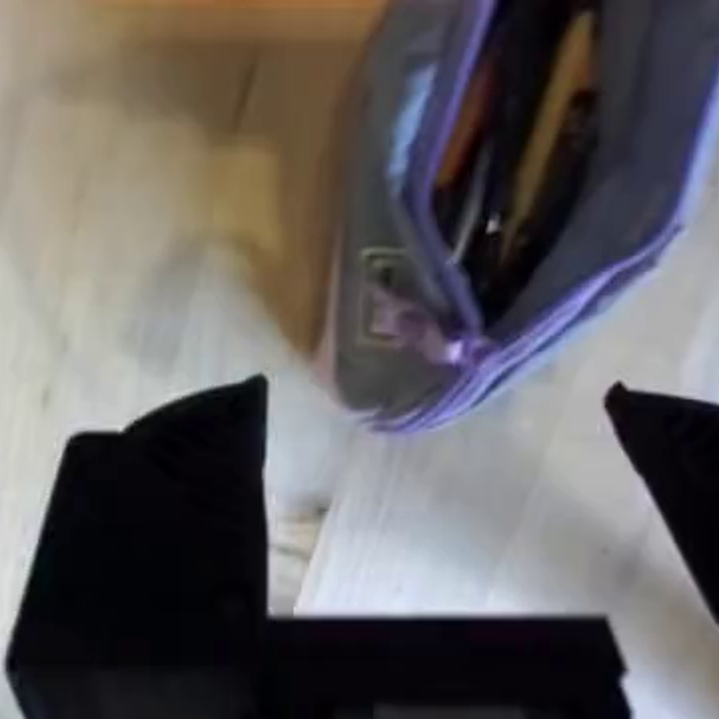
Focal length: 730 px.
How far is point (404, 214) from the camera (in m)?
0.268
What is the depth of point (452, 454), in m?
0.357
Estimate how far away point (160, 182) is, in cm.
32.9
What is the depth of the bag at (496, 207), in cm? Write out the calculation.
True span ≈ 12.1 cm
Endpoints: (343, 189), (679, 230)
Apparent span = sqrt((679 - 343)^2 + (230 - 189)^2) = 338 px
Depth = focal length * true span / apparent span = 730 * 12.1 / 338 = 26.1 cm
